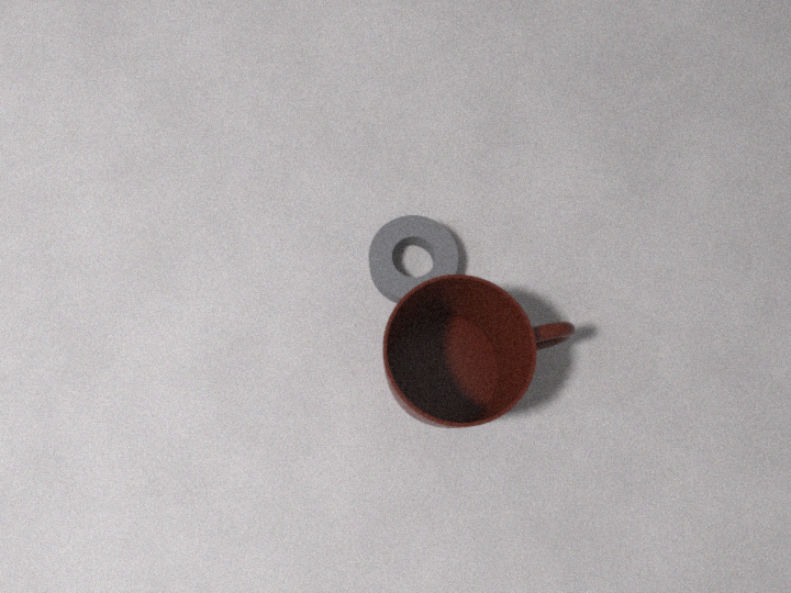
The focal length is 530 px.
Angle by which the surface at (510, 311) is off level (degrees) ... 90 deg
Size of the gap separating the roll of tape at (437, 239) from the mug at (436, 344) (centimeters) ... 0.7 cm
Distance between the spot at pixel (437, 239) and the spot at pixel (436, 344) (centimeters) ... 7.8 cm
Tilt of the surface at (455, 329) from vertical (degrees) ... 90 deg
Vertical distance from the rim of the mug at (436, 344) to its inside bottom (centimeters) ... 8.7 cm
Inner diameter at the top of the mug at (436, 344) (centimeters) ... 8.4 cm
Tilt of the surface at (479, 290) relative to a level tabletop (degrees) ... 90 deg
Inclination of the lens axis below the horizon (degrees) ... 75 deg
